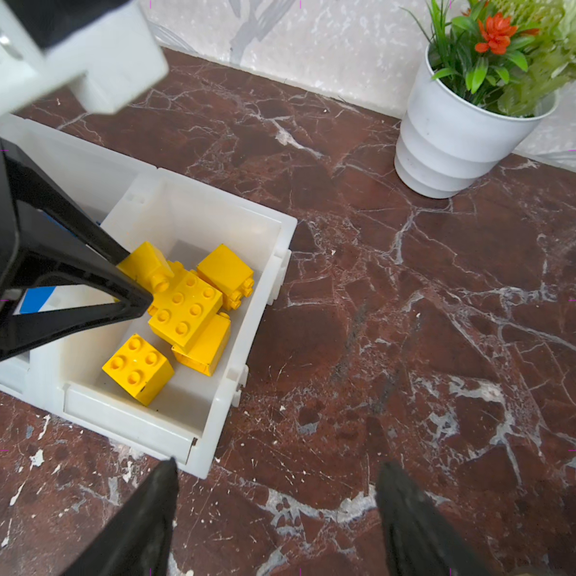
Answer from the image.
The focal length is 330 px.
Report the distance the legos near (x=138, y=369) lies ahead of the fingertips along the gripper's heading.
12.0 centimetres
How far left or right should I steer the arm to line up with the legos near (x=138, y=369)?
Left 9.2 centimetres
